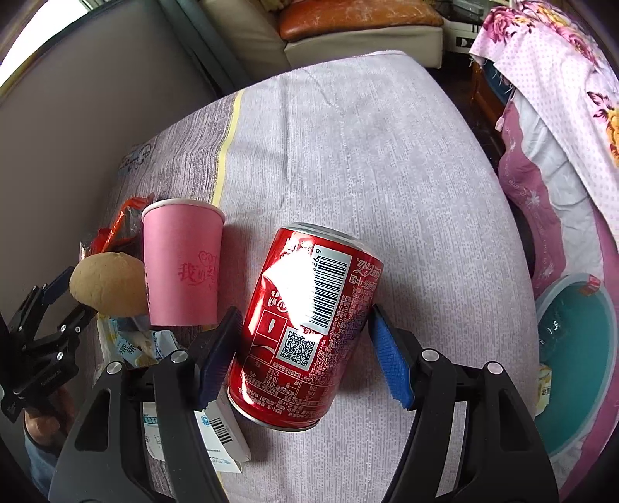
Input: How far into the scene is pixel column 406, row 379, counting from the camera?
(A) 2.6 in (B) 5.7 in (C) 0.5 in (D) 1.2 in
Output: A
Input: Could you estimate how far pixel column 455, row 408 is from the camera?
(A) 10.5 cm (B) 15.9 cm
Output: A
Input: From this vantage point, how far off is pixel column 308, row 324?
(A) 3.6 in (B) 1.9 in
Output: A
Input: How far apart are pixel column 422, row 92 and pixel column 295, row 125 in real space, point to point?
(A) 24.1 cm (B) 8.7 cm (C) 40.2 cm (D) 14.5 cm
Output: D
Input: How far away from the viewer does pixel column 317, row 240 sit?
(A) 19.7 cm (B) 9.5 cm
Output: B
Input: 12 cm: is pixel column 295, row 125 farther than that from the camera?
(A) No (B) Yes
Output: B
